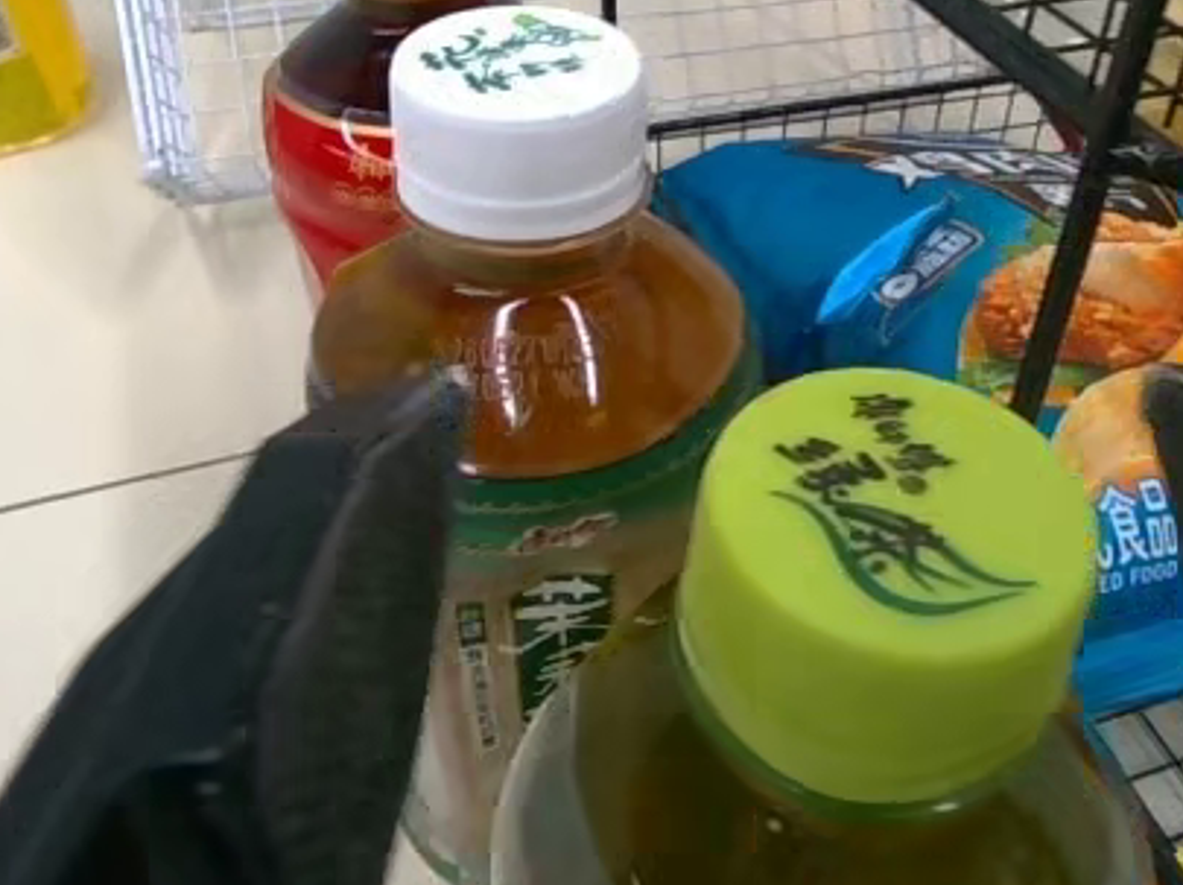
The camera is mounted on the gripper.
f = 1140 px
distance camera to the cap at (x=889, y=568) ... 3 inches
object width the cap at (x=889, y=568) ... 1 inch
